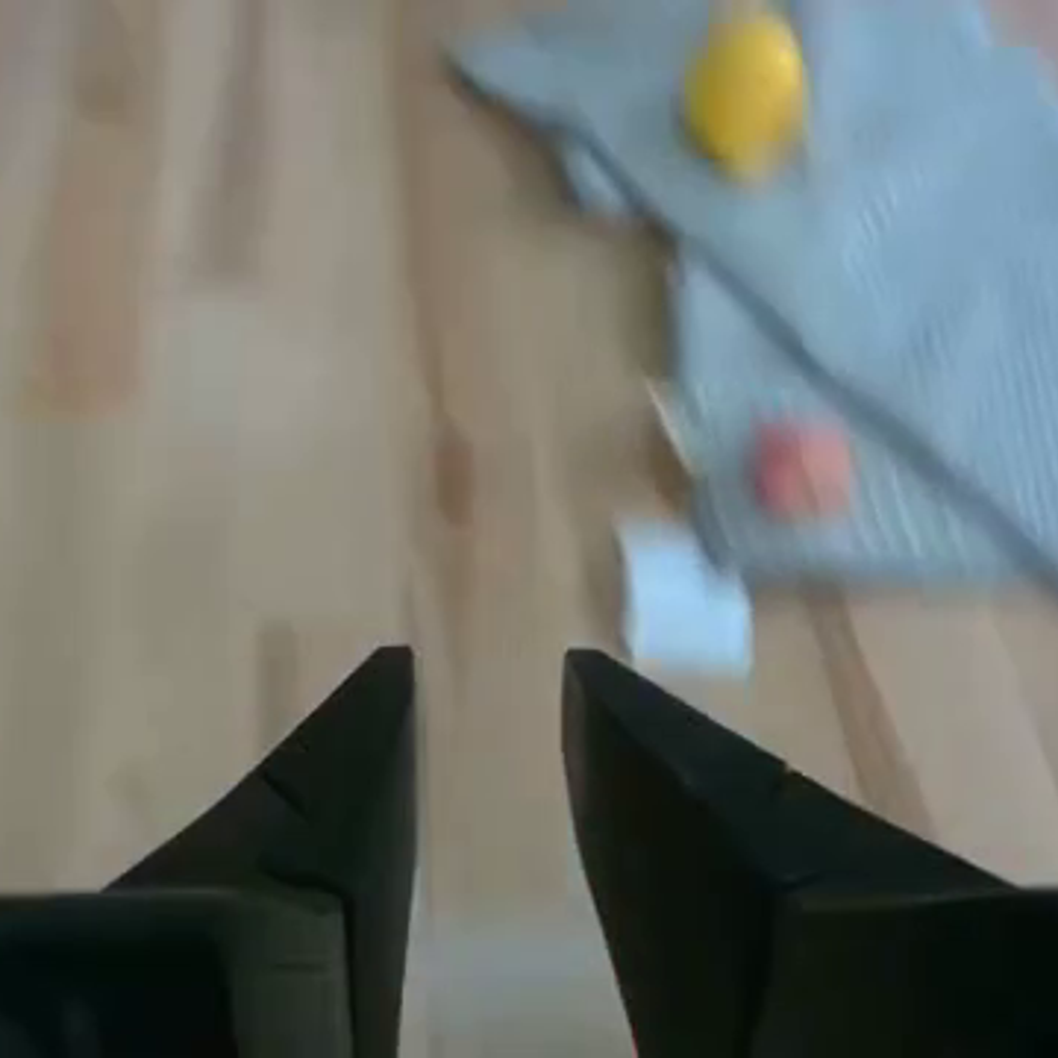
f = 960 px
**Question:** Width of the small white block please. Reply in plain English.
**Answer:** The small white block is roughly 3.9 centimeters across.

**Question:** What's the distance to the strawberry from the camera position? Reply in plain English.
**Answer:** The range from the camera to the strawberry is 29.0 centimeters.

